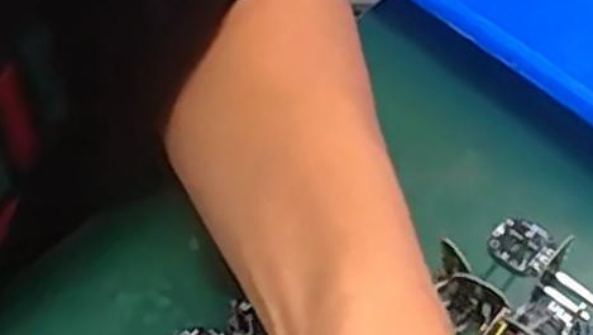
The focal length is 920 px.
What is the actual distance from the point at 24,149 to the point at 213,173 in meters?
0.065

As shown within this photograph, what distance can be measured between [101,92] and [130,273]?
6.4 cm

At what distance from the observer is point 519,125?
1.251 ft

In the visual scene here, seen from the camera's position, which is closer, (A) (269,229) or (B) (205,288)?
(A) (269,229)

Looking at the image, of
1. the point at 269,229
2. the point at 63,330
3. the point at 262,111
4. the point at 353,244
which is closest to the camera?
the point at 353,244

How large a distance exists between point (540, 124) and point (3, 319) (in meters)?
0.220

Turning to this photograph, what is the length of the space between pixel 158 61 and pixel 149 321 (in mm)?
88

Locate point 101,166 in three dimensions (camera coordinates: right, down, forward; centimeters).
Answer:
(-6.7, 0.0, 33.5)

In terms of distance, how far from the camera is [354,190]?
0.796ft

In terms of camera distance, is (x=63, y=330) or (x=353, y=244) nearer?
(x=353, y=244)

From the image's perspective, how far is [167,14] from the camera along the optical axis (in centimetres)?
29.8

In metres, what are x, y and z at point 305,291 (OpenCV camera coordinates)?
(0.002, 0.030, 0.222)

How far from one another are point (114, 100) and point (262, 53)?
0.059m

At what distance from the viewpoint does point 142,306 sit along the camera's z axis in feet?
1.066

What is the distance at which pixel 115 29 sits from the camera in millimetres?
296

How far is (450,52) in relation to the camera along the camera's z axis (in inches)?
16.37

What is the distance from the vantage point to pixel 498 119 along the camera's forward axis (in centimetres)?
38.4

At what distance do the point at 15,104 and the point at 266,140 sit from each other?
7.7cm

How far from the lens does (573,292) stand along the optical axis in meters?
0.316

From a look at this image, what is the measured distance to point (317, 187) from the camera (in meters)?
0.247

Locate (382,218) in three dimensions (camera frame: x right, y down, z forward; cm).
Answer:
(2.2, 1.3, 23.4)

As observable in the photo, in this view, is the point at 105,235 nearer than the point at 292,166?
No

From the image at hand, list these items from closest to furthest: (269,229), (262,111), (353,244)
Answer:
1. (353,244)
2. (269,229)
3. (262,111)
